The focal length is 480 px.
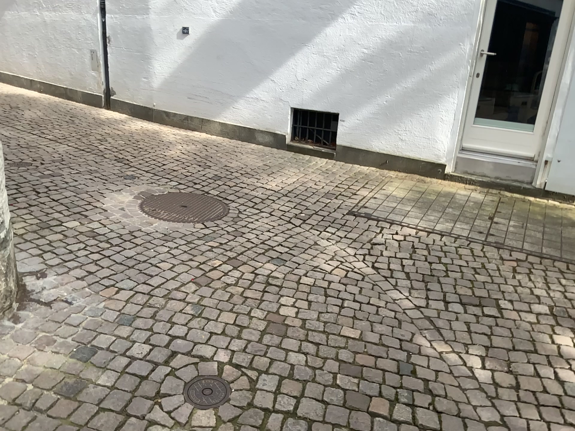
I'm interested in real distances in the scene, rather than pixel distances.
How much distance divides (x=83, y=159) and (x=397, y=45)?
132 inches

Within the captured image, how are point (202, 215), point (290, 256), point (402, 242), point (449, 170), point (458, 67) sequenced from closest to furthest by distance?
point (290, 256)
point (402, 242)
point (202, 215)
point (458, 67)
point (449, 170)

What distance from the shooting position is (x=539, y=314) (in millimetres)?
2727

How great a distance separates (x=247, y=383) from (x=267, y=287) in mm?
831

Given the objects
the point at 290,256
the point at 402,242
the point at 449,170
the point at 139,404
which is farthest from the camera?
the point at 449,170

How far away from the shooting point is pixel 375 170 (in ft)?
16.4

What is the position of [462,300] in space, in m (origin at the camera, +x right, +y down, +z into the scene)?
(1.07, 0.51, 2.84)

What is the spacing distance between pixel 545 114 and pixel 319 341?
10.7 feet

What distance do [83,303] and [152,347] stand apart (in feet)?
1.75

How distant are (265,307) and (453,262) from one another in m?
1.46

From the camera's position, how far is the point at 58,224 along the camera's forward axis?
131 inches

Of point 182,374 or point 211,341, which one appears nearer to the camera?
point 182,374

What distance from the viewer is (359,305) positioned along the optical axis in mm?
2715

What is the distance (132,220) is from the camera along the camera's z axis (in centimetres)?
357

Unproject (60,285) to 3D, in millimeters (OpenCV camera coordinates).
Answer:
(-1207, 377, 2598)

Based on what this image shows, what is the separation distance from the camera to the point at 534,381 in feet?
7.22

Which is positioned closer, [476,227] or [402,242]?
[402,242]

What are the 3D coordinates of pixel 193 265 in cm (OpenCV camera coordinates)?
(-56, 31, 299)

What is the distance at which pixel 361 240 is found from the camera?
11.7 feet

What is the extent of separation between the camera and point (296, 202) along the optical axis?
4238 mm

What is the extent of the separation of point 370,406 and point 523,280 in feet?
5.48

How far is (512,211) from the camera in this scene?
4.13 metres
